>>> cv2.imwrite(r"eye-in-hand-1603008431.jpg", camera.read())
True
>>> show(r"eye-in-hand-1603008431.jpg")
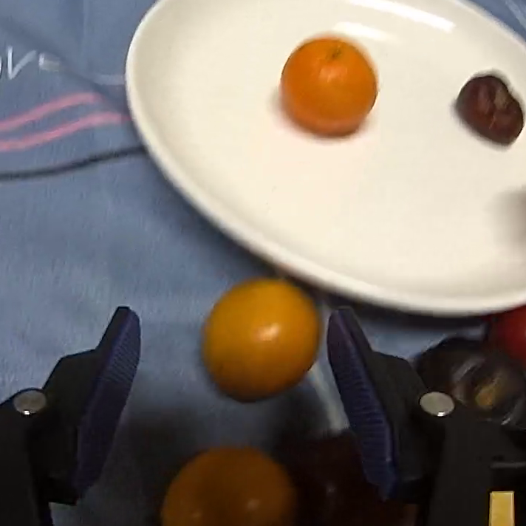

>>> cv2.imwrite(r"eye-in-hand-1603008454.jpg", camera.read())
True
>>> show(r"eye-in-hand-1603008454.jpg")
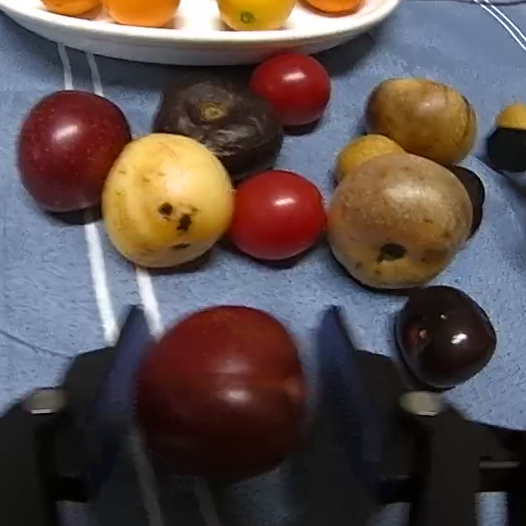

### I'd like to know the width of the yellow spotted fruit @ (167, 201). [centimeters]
3.6 cm

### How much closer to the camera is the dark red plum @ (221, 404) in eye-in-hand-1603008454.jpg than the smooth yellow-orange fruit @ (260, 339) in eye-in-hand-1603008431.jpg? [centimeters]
3.8 cm

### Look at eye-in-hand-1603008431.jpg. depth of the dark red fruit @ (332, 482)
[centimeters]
10.3 cm

